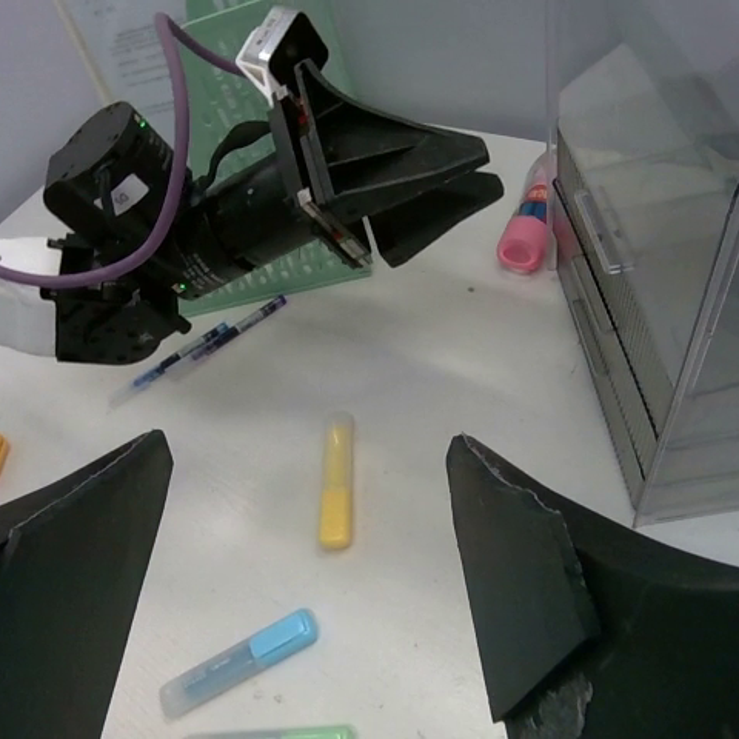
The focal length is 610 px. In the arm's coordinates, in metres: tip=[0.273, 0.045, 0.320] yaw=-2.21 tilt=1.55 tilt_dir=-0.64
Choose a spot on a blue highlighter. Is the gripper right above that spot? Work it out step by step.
Blue highlighter: pixel (294, 631)
Spot straight below the gripper: (449, 687)
Error right in the picture ≈ -0.101 m
Error up in the picture ≈ 0.037 m
Picture right, in the arm's axes = (cos(yaw), sin(yaw)) = (cos(-2.21), sin(-2.21)) = (-0.597, -0.803)
Picture up, in the arm's axes = (-sin(yaw), cos(yaw)) = (0.803, -0.597)
Move = error right · picture right + error up · picture up = -0.101 · (-0.597, -0.803) + 0.037 · (0.803, -0.597) = (0.090, 0.059) m
New position = tip + move = (0.273, 0.045) + (0.090, 0.059) = (0.363, 0.104) m
Length of the move = √(0.090² + 0.059²) = 0.108 m
Lined up (within 0.02 m)? 0.108 ≥ 0.02, so no
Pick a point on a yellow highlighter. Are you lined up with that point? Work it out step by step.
Yellow highlighter: pixel (339, 445)
Spot straight below the gripper: (449, 687)
Error right in the picture ≈ -0.068 m
Error up in the picture ≈ 0.181 m
Picture right, in the arm's axes = (cos(yaw), sin(yaw)) = (cos(-2.21), sin(-2.21)) = (-0.597, -0.803)
Picture up, in the arm's axes = (-sin(yaw), cos(yaw)) = (0.803, -0.597)
Move = error right · picture right + error up · picture up = -0.068 · (-0.597, -0.803) + 0.181 · (0.803, -0.597) = (0.186, -0.053) m
New position = tip + move = (0.273, 0.045) + (0.186, -0.053) = (0.459, -0.008) m
Length of the move = √(0.186² + (-0.053)²) = 0.193 m
Lined up (within 0.02 m)? 0.193 ≥ 0.02, so no
